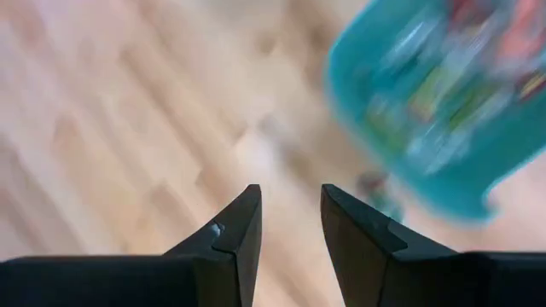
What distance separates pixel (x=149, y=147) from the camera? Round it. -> 12in.
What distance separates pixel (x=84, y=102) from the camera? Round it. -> 12in.
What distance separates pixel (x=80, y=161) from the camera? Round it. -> 12in.
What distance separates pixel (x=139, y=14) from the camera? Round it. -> 11in.
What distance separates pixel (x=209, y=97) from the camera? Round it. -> 11in.
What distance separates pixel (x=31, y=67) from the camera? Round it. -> 13in.
